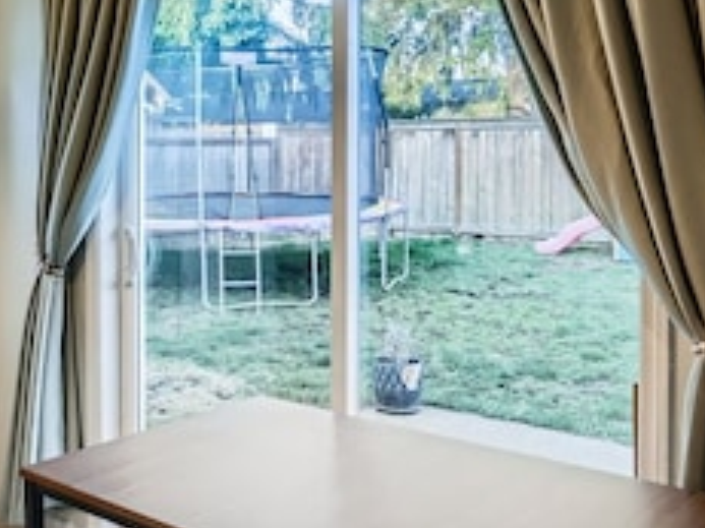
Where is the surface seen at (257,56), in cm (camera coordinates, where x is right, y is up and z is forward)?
(-31, 68, 300)

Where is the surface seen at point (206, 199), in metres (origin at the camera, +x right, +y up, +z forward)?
(-0.51, 0.23, 3.21)

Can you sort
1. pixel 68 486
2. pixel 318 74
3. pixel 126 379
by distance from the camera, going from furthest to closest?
pixel 126 379, pixel 318 74, pixel 68 486

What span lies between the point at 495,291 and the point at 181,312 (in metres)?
1.20

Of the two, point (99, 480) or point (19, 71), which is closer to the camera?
point (99, 480)

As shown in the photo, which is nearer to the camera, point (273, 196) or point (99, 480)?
point (99, 480)

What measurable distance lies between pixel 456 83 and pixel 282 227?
2.48 ft

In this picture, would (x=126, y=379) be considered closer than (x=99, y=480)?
No

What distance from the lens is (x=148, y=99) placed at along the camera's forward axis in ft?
10.7

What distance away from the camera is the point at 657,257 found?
212 cm

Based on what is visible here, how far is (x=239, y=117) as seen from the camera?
3070 mm

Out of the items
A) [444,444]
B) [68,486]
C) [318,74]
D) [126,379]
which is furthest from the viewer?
[126,379]

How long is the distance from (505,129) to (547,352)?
23.7 inches

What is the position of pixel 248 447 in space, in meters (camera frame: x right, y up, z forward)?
(-0.24, -0.40, 2.13)

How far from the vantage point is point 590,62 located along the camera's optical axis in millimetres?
2139

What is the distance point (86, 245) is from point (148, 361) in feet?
1.56

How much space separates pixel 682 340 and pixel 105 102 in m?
1.88

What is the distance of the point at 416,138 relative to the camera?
2.71m

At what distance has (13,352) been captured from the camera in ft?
11.7

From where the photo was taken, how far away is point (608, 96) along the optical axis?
2.12 m

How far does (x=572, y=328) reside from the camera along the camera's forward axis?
255cm

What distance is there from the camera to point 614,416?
8.28ft

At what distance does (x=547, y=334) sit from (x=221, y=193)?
3.88ft
